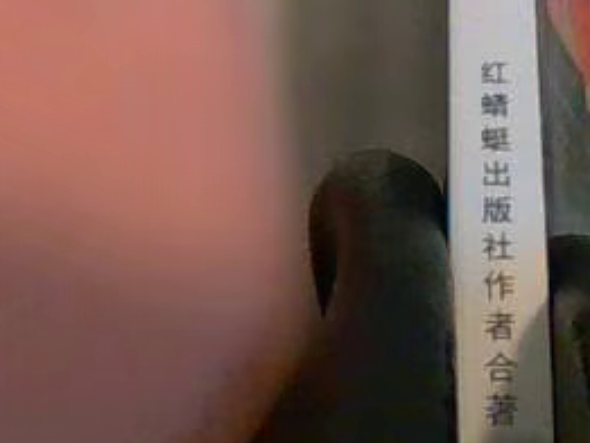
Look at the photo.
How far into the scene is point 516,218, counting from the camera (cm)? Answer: 8.5 centimetres
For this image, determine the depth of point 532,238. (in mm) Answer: 85 millimetres
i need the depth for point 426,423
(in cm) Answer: 6.2 centimetres
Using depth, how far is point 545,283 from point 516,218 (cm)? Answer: 0.7 centimetres
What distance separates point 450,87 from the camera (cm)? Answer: 9.1 centimetres
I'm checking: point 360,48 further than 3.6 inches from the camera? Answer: yes
